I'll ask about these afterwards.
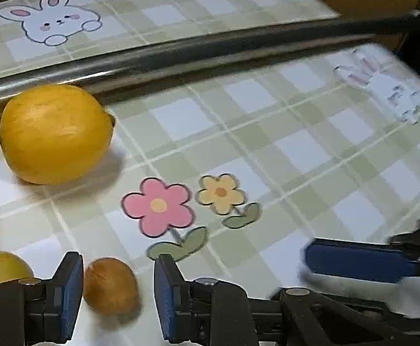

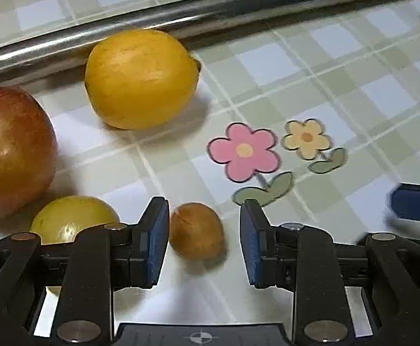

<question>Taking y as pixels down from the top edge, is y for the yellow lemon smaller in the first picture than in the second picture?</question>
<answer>no</answer>
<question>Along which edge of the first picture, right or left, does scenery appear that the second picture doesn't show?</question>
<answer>right</answer>
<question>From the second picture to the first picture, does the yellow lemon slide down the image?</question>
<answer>yes</answer>
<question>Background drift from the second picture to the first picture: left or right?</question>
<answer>left</answer>
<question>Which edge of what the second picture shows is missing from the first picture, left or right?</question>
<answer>left</answer>
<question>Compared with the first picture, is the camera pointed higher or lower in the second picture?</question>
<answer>lower</answer>
